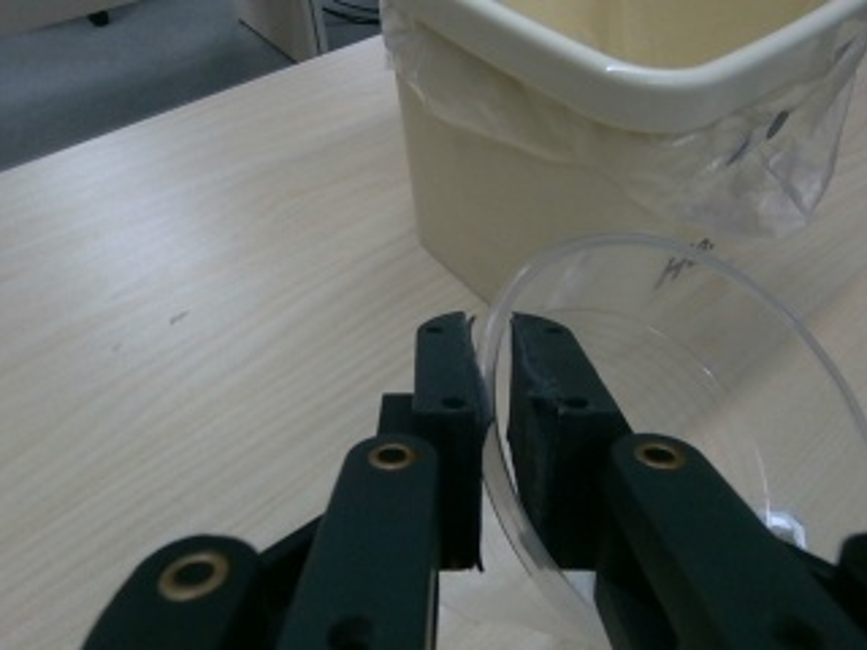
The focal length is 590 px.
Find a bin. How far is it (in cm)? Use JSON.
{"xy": [610, 115], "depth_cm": 17.6}
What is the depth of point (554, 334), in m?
0.105
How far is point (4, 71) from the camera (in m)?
1.830
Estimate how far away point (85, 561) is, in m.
0.229
